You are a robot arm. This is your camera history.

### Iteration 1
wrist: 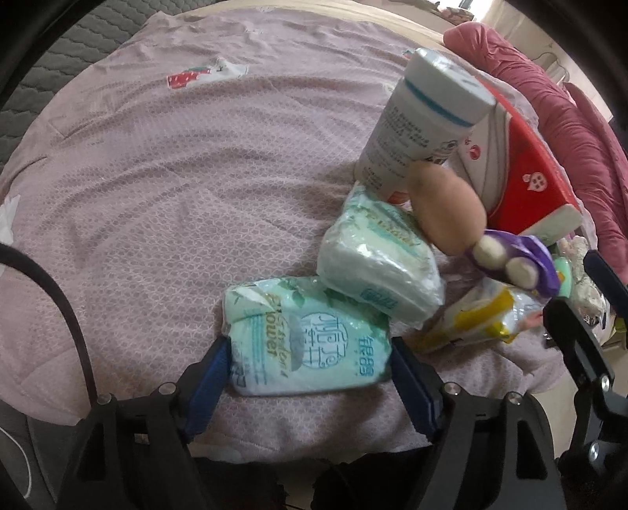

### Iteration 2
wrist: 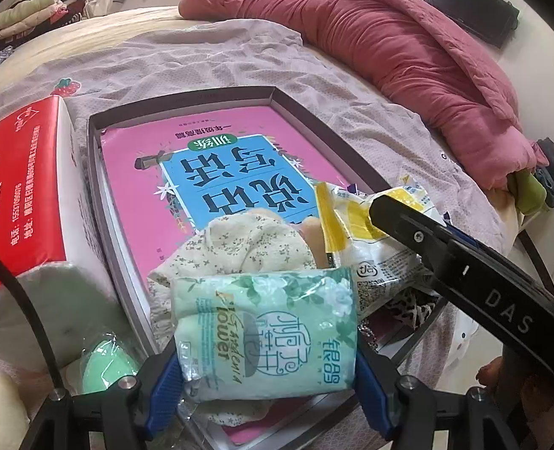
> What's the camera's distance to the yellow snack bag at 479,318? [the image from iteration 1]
Approx. 0.086 m.
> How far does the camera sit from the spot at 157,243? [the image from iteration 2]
Approx. 0.164 m.
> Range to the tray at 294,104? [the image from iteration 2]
Approx. 0.291 m.
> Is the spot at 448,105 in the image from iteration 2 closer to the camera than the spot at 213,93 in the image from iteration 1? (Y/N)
N.
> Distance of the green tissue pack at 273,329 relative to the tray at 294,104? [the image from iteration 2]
Approx. 0.274 m.
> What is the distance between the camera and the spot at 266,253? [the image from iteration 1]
Approx. 0.126 m.
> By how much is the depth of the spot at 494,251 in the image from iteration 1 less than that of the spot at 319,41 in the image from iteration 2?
0.577 m.
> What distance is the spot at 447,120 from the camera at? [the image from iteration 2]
Approx. 0.418 m.
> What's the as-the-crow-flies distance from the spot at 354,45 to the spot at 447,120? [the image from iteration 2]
Approx. 0.326 m.
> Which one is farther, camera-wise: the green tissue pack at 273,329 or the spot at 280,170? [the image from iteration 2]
The spot at 280,170.
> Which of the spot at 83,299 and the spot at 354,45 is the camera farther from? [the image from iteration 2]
The spot at 354,45.
